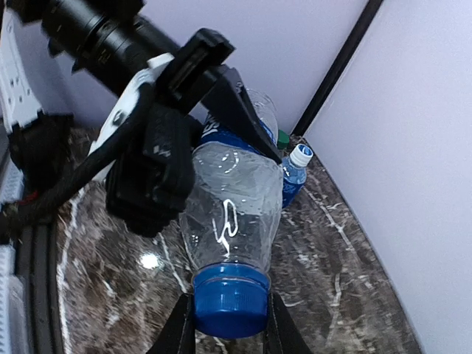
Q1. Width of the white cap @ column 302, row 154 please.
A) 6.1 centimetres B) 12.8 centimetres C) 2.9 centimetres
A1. C

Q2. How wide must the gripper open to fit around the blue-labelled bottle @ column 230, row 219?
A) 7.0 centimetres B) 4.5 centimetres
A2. B

